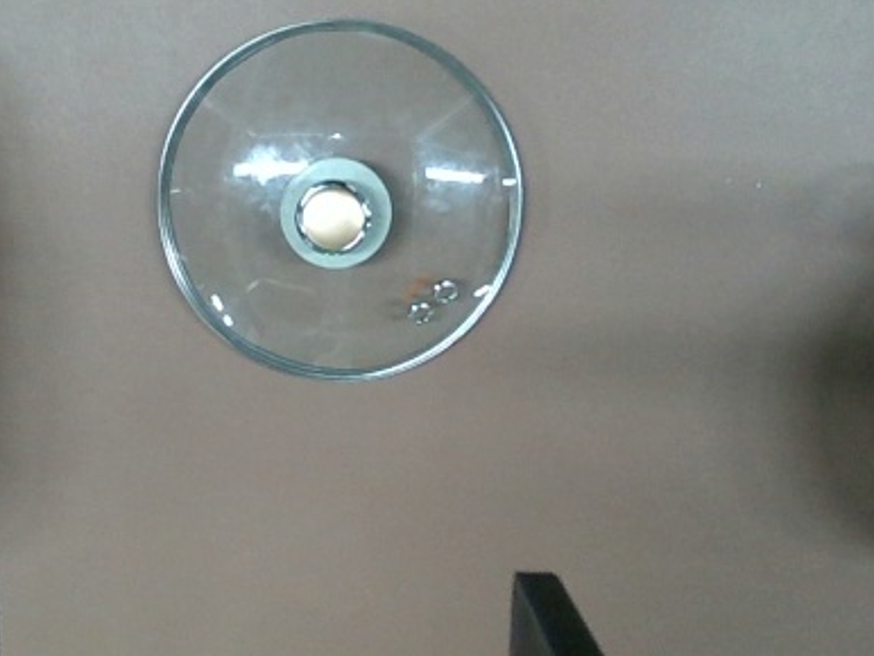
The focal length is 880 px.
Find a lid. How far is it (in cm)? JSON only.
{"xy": [340, 188], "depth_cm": 53.0}
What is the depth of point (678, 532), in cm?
61.2
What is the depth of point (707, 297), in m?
0.58
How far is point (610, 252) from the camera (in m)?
0.58
